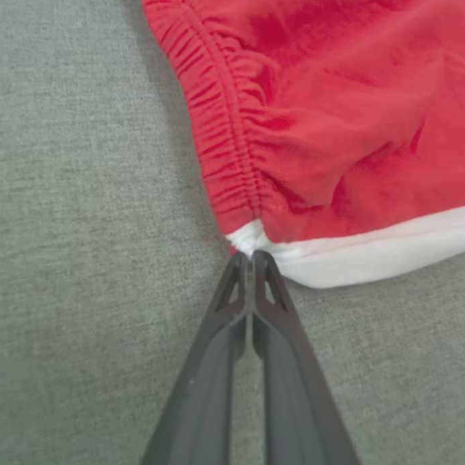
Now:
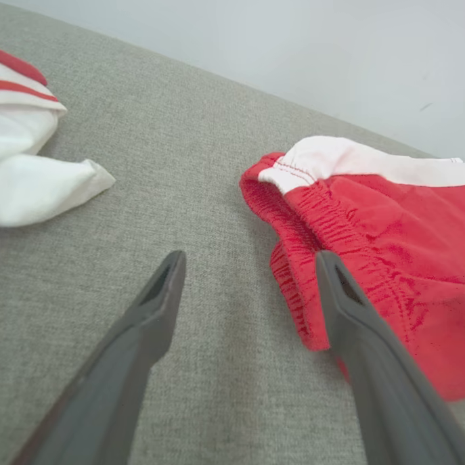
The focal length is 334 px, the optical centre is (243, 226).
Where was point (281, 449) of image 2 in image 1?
[74, 96]
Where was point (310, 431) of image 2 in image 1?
[109, 81]
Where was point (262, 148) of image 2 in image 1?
out of view
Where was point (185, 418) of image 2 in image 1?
out of view
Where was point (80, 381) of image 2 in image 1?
on the gripper
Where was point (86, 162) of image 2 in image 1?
out of view
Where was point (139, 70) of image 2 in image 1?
out of view
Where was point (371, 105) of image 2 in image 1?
out of view
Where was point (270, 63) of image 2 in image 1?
out of view
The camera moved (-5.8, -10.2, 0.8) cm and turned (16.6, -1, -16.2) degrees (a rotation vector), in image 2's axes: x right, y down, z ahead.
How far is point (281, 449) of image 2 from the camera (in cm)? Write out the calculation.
Same point in image 1: (74, 96)
Lens distortion: small
Corrected for the turn = (74, 96) rotated by (-16.6, 1, 16.2) degrees = (121, 162)
Disparity in y = 162 - 449 = -287 px
Pixels from centre = 162 - 226 = -64 px
Depth = (focal length * move down - pixels from centre * move ahead) / disparity = (334 * (-10.2) - (-64) * 0.8) / (-287) = (-3406.8 - (-51.2)) / (-287) = -3355.6 / (-287) = 11.7 cm
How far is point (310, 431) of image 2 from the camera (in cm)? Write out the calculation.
Same point in image 1: (109, 81)
Lens distortion: small
Corrected for the turn = (109, 81) rotated by (-16.6, 1, 16.2) degrees = (156, 158)
Disparity in y = 158 - 431 = -273 px
Pixels from centre = 158 - 226 = -68 px
Depth = (focal length * move down - pixels from centre * move ahead) / disparity = (334 * (-10.2) - (-68) * 0.8) / (-273) = (-3406.8 - (-54.4)) / (-273) = -3352.4 / (-273) = 12.3 cm
